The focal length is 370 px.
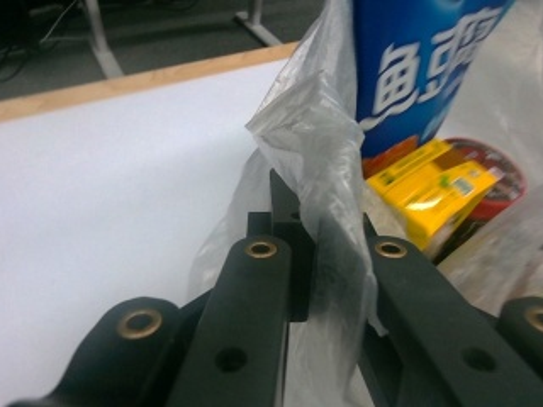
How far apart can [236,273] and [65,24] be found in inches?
80.01

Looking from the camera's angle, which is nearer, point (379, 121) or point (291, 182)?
point (291, 182)

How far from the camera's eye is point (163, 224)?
0.277 m

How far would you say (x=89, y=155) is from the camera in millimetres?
312

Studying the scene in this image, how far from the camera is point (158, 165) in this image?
316 millimetres

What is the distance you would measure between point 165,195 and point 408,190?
19.1cm

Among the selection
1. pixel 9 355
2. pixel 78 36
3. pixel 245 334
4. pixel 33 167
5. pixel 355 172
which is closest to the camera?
pixel 245 334

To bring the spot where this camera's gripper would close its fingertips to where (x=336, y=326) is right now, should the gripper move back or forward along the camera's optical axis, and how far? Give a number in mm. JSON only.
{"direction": "back", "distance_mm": 28}

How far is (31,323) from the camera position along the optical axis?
0.719 ft

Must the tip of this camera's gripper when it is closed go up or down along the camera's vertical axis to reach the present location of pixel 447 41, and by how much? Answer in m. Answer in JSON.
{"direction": "up", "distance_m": 0.084}

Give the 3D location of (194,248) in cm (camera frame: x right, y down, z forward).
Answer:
(-5.5, 3.2, 26.7)

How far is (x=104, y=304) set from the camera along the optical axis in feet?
0.760

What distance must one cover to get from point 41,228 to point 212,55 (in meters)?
1.622

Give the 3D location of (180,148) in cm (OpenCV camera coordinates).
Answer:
(-8.1, -5.0, 33.3)

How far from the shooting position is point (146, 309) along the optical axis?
0.063 meters

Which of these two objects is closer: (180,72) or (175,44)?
(180,72)

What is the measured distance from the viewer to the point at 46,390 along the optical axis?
0.197 meters

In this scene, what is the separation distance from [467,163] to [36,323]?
0.863 ft

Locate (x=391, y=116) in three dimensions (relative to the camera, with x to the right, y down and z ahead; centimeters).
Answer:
(6.0, -4.4, 18.4)

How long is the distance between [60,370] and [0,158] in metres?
0.187

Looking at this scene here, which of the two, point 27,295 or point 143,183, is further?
point 143,183

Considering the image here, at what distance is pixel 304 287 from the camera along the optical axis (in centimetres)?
9.3

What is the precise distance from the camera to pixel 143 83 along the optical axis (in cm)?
41.4

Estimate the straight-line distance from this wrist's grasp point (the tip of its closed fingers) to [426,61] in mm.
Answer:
119

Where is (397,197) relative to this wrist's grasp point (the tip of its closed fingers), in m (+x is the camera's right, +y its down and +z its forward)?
(0.048, -0.005, 0.062)

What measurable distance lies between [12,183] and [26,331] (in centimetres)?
12.4

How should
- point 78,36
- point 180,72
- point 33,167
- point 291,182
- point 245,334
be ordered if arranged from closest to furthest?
point 245,334 → point 291,182 → point 33,167 → point 180,72 → point 78,36
